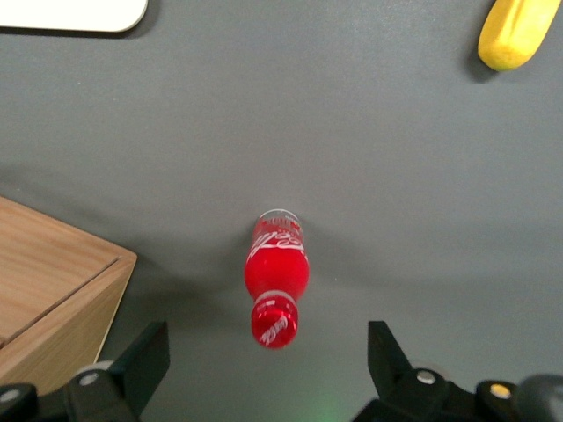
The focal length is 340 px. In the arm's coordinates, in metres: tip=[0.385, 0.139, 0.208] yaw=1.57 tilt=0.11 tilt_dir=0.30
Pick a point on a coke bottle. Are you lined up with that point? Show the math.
Coke bottle: pixel (275, 274)
Spot straight below the gripper: (268, 250)
Error right in the picture ≈ 0.005 m
Error up in the picture ≈ -0.011 m
Picture right, in the arm's axes = (cos(yaw), sin(yaw)) = (cos(1.57), sin(1.57)) = (0.001, 1.000)
Picture up, in the arm's axes = (-sin(yaw), cos(yaw)) = (-1.000, 0.001)
Move = error right · picture right + error up · picture up = 0.005 · (0.001, 1.000) + (-0.011) · (-1.000, 0.001) = (0.011, 0.005) m
Target = tip + move = (0.385, 0.139) + (0.011, 0.005) = (0.396, 0.144) m
Length of the move = √(0.011² + 0.005²) = 0.012 m
Lined up (within 0.02 m)? 0.012 < 0.02, so yes
